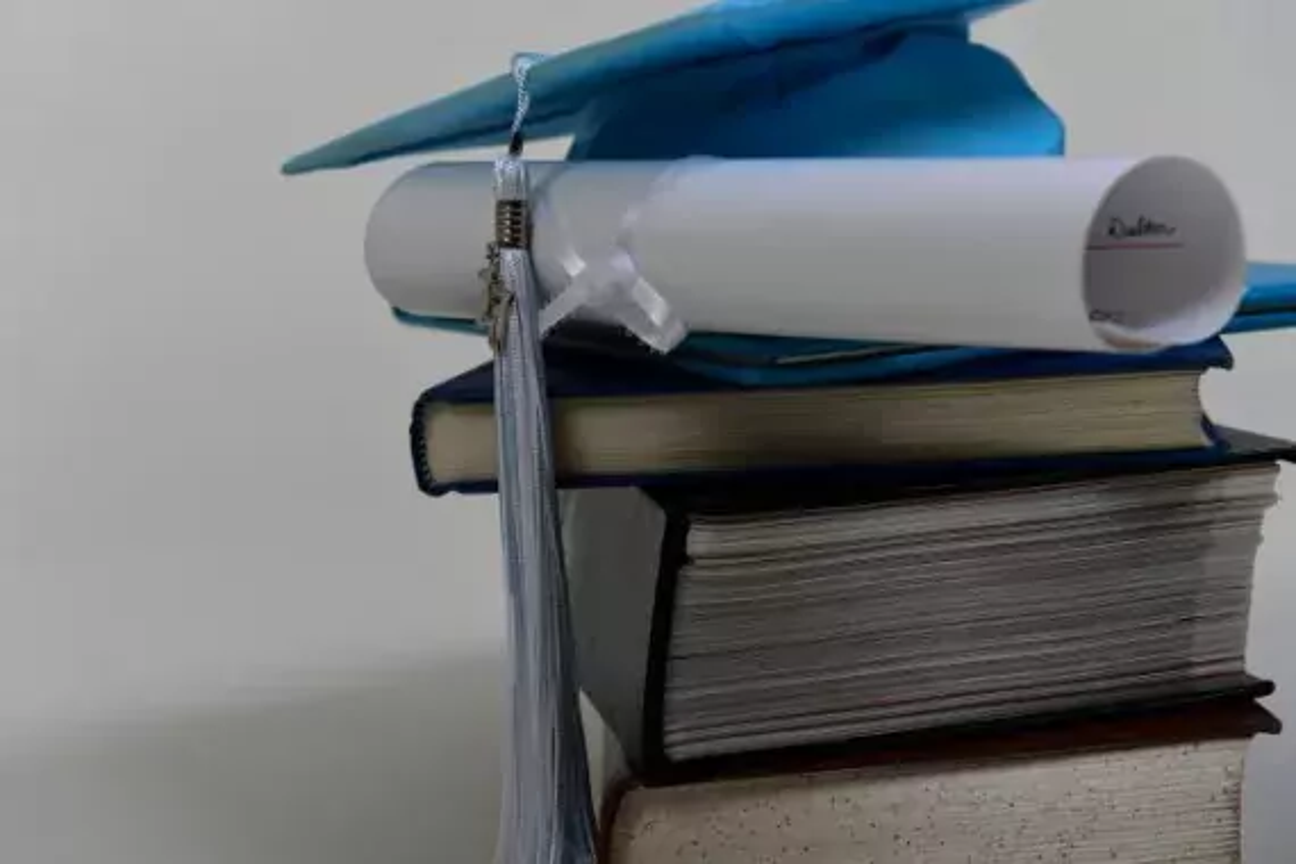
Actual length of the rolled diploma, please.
about 7.8 inches
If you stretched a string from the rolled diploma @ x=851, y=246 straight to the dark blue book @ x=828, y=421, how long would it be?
about 4.1 inches
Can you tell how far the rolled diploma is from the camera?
about 22.6 inches
